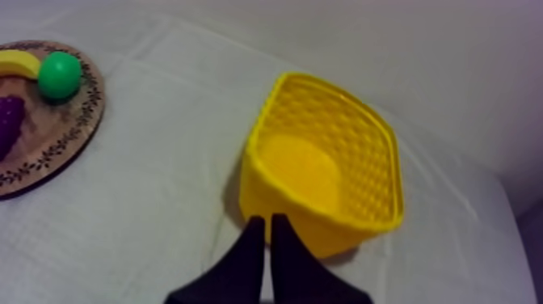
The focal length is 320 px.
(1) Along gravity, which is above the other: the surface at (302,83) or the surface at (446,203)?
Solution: The surface at (302,83)
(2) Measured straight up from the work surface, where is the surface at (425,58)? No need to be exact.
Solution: Approx. 15 centimeters
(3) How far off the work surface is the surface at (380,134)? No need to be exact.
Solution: Approx. 9 centimeters
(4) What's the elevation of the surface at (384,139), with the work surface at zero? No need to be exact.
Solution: Approx. 9 centimeters
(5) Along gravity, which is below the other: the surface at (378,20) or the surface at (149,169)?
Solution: The surface at (149,169)
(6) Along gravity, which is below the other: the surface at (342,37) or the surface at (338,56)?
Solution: The surface at (338,56)
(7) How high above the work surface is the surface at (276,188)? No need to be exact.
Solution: Approx. 11 centimeters
